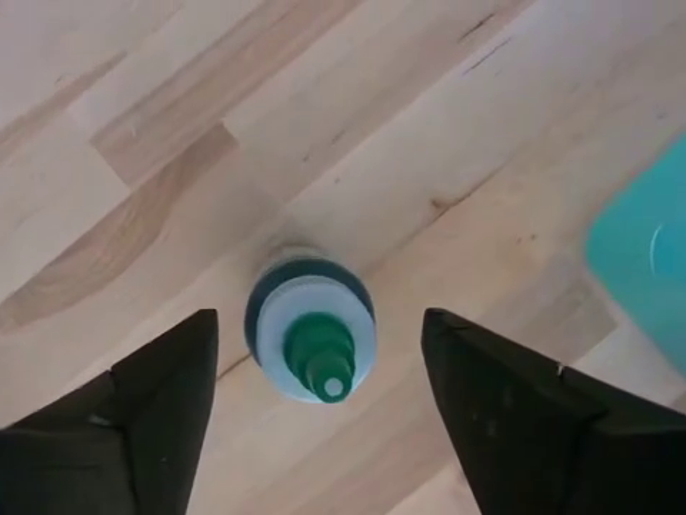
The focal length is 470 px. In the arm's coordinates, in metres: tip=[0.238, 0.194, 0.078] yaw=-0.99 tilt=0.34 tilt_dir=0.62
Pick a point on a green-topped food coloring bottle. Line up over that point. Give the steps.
Green-topped food coloring bottle: pixel (317, 344)
Spot straight below the gripper: (330, 335)
Gap right in the picture ≈ -0.005 m
Gap up in the picture ≈ 0.002 m
Picture right, in the arm's axes = (cos(yaw), sin(yaw)) = (cos(-0.99), sin(-0.99)) = (0.549, -0.836)
Picture up, in the arm's axes = (-sin(yaw), cos(yaw)) = (0.836, 0.549)
Move = gap right × picture right + gap up × picture up = -0.005 × (0.549, -0.836) + 0.002 × (0.836, 0.549) = (-0.001, 0.005) m
Target = tip + move = (0.238, 0.194) + (-0.001, 0.005) = (0.237, 0.199) m
Distance to move = √((-0.001)² + 0.005²) = 0.005 m
Already lined up (within 0.02 m)? 0.005 < 0.02, so yes
